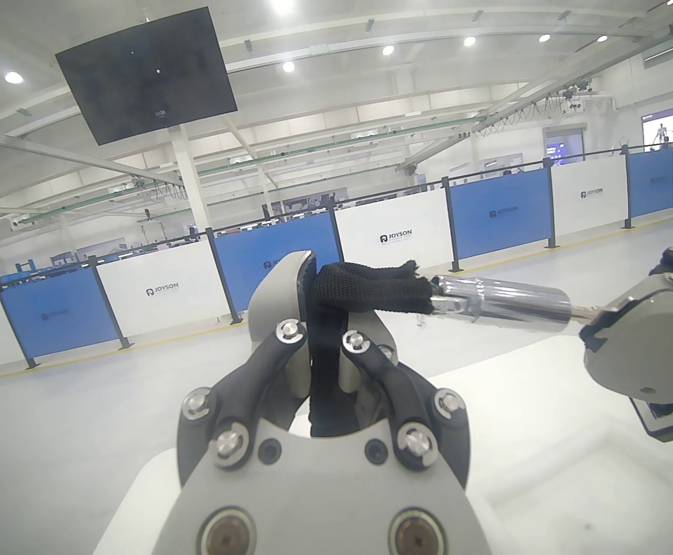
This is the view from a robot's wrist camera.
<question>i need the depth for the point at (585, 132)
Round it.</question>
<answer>16 feet.</answer>
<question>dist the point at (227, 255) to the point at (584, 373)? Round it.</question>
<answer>10 feet.</answer>
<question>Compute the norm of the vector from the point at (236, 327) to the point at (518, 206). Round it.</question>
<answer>12 feet.</answer>
